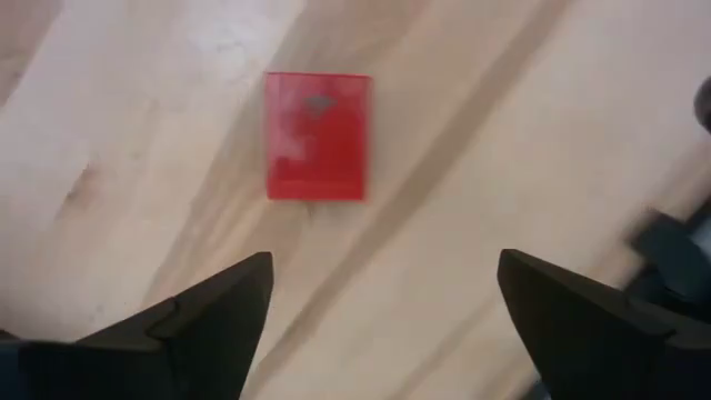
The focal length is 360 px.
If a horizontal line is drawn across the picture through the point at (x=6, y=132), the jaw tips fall below it.
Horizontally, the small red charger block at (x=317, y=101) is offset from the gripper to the left.
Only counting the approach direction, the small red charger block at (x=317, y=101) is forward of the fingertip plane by 6.0 centimeters.
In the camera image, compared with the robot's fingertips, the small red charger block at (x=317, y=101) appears higher.
